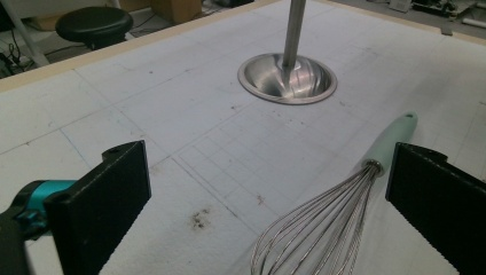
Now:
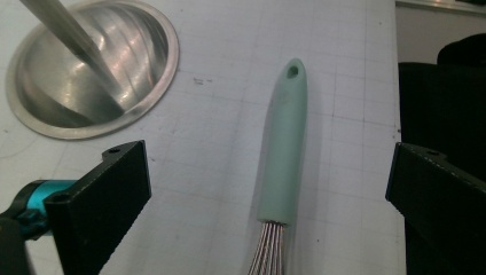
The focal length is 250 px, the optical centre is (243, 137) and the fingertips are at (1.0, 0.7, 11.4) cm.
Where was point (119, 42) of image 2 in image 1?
[304, 72]
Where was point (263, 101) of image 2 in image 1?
[380, 127]
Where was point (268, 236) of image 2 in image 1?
[360, 175]
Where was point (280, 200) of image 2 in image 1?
[382, 155]
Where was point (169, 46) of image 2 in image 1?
[331, 84]
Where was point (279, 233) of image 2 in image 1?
[372, 175]
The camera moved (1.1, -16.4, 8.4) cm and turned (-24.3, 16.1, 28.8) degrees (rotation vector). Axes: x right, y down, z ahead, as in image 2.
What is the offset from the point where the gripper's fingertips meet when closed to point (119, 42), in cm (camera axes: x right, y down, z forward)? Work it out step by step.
Match in image 1: (304, 72)
Lens distortion: small
Corrected for the turn = (304, 72) rotated by (24.3, -16.1, -28.8) degrees = (161, -69)
Disparity in y = -69 − 42 = -111 px
Pixels from centre = -69 − 137 = -206 px
Depth = (focal length × move down − pixels from centre × move ahead) / disparity = (250 × (-16.4) − (-206) × 8.4) / (-111) = (-4100 − (-1730.4)) / (-111) = -2369.6 / (-111) = 21.3 cm
Right of the camera = (x − centre x) × depth / focal length = (119 − 243) × 21.3 / 250 = -10.6 cm
Down from the camera = (y − centre y) × depth / focal length = (42 − 137) × 21.3 / 250 = -8.1 cm
From the fingertips = (right, down, depth) − fingertips = (-10.6, -8.1, 21.3) − (1.0, 0.7, 11.4) = (-11.6, -8.8, 9.9) cm
Is that point where the fingertips would close? no
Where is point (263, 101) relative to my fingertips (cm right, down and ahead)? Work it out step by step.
Match in image 1: (380, 127)
Lens distortion: small
Corrected for the turn = (380, 127) rotated by (24.3, -16.1, -28.8) degrees = (266, -32)
Disparity in y = -32 − 101 = -133 px
Pixels from centre = -32 − 137 = -169 px
Depth = (focal length × move down − pixels from centre × move ahead) / disparity = (250 × (-16.4) − (-169) × 8.4) / (-133) = (-4100 − (-1419.6)) / (-133) = -2680.4 / (-133) = 20.2 cm
Right of the camera = (x − centre x) × depth / focal length = (263 − 243) × 20.2 / 250 = 1.6 cm
Down from the camera = (y − centre y) × depth / focal length = (101 − 137) × 20.2 / 250 = -2.9 cm
From the fingertips = (right, down, depth) − fingertips = (1.6, -2.9, 20.2) − (1.0, 0.7, 11.4) = (0.6, -3.6, 8.8) cm
Is that point where the fingertips would close? no
